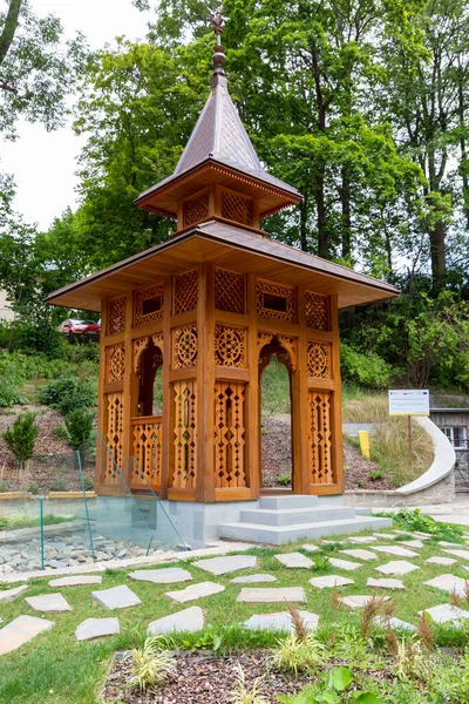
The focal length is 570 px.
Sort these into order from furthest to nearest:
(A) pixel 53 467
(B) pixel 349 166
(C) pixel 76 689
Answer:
1. (B) pixel 349 166
2. (A) pixel 53 467
3. (C) pixel 76 689

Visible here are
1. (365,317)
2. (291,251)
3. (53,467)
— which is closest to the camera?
(53,467)

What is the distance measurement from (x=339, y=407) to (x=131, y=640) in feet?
18.9

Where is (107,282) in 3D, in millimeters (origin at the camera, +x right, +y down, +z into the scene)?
(-1774, -973, 7926)

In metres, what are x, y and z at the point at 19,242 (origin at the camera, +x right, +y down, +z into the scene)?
(-7.79, -3.97, 20.58)

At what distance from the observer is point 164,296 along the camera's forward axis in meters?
7.62

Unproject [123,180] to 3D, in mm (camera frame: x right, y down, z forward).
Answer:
(-3891, -6032, 19953)

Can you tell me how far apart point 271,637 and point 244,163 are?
7100 mm

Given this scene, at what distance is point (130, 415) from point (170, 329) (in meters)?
1.48

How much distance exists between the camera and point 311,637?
2.90 m

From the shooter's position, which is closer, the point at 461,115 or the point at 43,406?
the point at 43,406

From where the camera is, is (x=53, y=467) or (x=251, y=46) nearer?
(x=53, y=467)

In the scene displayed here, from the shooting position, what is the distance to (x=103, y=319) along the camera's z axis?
29.3 ft

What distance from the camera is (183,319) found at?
724 cm

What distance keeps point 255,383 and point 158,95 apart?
15.4m

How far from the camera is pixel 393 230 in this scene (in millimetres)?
22641

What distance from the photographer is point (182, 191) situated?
8.23 meters

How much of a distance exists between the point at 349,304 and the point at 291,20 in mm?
14088

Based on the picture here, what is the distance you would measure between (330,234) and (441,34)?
9.95m

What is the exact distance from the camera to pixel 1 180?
19031mm

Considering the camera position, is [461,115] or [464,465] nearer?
[464,465]

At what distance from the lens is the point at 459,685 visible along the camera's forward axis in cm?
230

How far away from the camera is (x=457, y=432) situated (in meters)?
15.8
